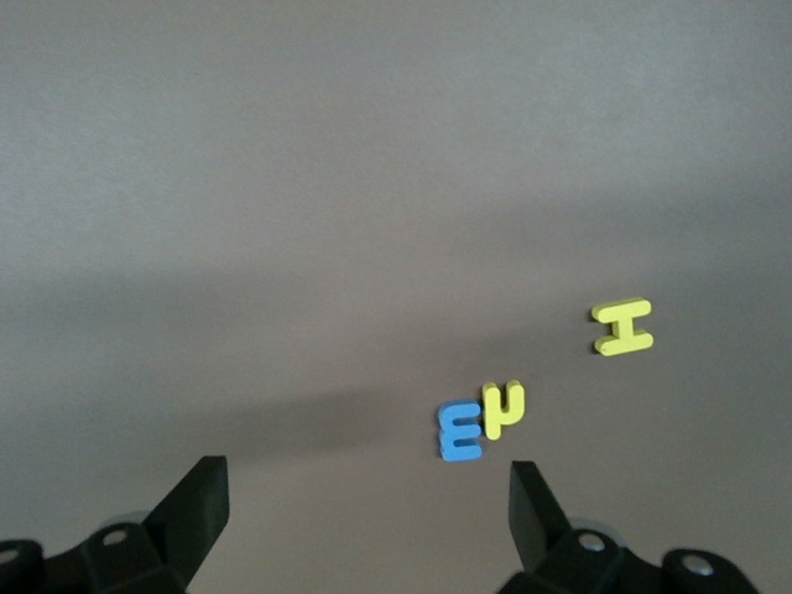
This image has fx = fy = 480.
The blue e-like letter — how wide is it in reality, in centimetres? Number only.
2.4
Depth to the blue e-like letter, please. (in centimetres) Number only.
28.4
